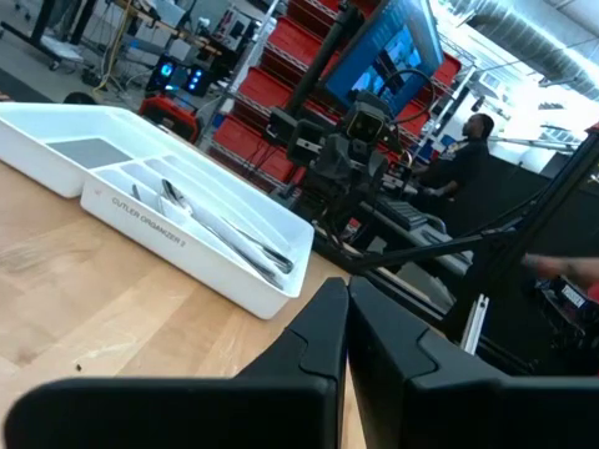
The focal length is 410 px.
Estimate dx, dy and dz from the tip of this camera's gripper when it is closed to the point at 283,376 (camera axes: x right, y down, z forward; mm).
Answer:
(-16, 2, -51)

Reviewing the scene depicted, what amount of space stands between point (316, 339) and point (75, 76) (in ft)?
14.35

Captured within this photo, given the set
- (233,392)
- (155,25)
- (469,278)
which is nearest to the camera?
(233,392)

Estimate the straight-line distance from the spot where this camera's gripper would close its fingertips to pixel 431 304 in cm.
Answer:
80.7

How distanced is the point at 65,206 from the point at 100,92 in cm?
360.4

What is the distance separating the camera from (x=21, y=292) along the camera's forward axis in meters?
0.31

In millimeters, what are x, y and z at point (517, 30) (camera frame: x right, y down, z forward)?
(2226, -1983, 4045)

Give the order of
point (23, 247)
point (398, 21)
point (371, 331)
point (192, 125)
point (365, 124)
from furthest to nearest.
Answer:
point (192, 125), point (398, 21), point (365, 124), point (23, 247), point (371, 331)

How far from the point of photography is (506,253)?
75.4 cm

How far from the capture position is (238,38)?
390.0cm

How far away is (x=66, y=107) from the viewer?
0.55m

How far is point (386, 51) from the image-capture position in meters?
1.39

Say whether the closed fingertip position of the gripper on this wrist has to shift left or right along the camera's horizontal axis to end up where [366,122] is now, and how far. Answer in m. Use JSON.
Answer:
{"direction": "right", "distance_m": 0.085}

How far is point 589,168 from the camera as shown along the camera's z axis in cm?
67.7

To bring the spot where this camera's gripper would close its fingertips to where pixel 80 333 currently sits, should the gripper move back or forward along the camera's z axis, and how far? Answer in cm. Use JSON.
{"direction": "forward", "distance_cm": 19.1}

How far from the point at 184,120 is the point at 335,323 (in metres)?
3.42

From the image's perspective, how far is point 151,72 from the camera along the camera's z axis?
3.93 metres

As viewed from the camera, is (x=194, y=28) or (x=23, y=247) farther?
(x=194, y=28)

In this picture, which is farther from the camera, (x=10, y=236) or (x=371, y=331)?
(x=10, y=236)

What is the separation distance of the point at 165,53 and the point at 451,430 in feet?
14.38

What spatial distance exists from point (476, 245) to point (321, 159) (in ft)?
1.34

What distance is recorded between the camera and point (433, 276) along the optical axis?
93.2 centimetres

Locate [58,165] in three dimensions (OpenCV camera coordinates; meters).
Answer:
(-0.250, -0.061, 0.424)

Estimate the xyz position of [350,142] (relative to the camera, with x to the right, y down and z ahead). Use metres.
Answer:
(0.075, -0.120, 0.595)

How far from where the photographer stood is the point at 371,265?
2.645 ft

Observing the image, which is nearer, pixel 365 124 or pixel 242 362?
pixel 242 362

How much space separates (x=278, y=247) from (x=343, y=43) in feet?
2.96
